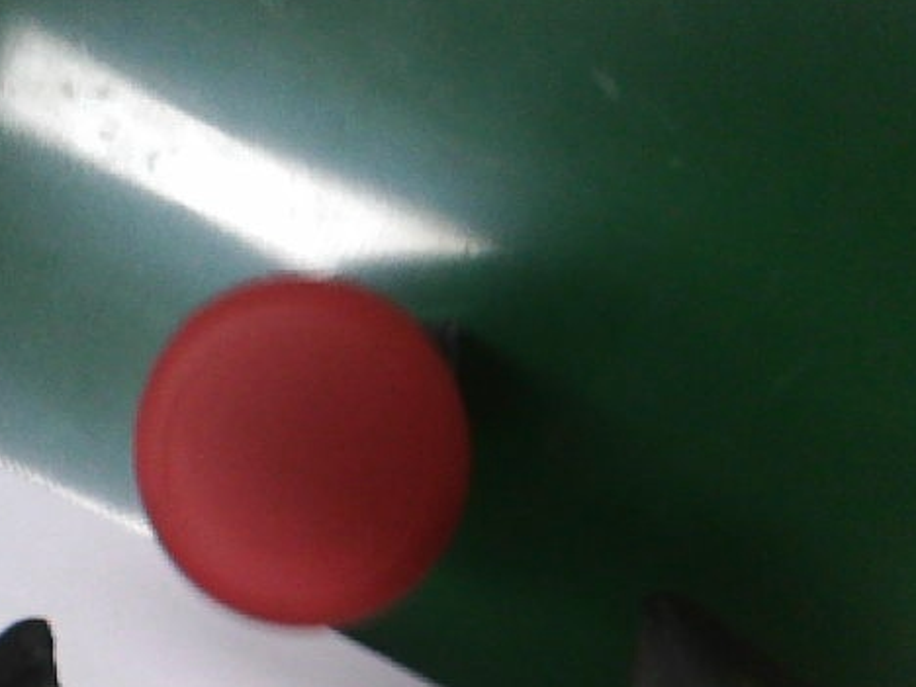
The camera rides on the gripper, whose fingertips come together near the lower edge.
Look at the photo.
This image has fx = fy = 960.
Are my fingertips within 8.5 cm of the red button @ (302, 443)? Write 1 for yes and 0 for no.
1

